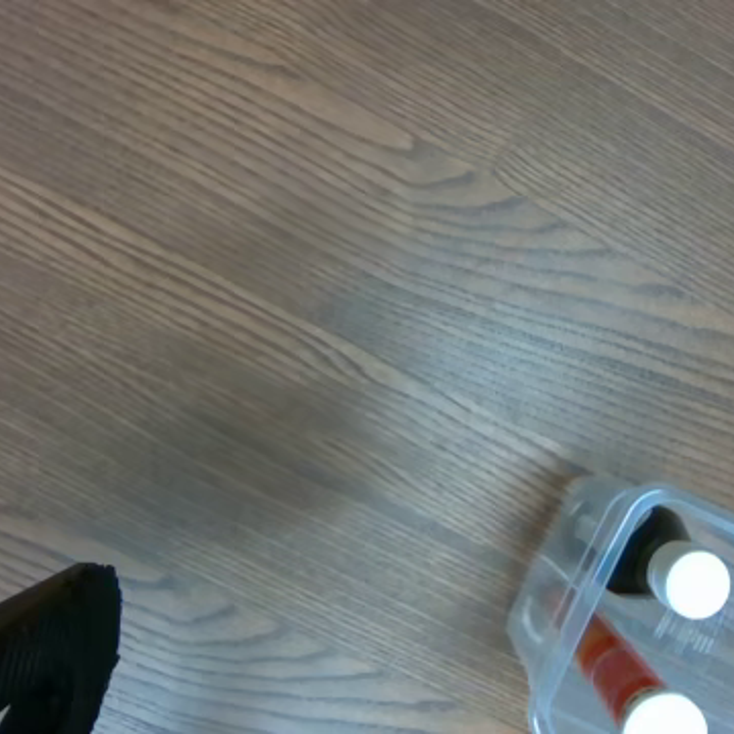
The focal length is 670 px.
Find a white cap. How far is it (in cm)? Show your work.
Location: (686, 569)
Opposite edges: (673, 610), (703, 550)
Size in pixels = √((703 - 673)² + (610 - 550)²) = 67 px
True size ≈ 2.9 cm
Distance = focal length · true size / size in pixels = 670 · 2.9 / 67 = 29.0 cm
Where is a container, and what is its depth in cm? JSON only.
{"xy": [690, 649], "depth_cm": 40.9}
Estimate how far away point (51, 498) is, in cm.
35.7
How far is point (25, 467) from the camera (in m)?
0.35
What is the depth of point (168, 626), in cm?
36.7
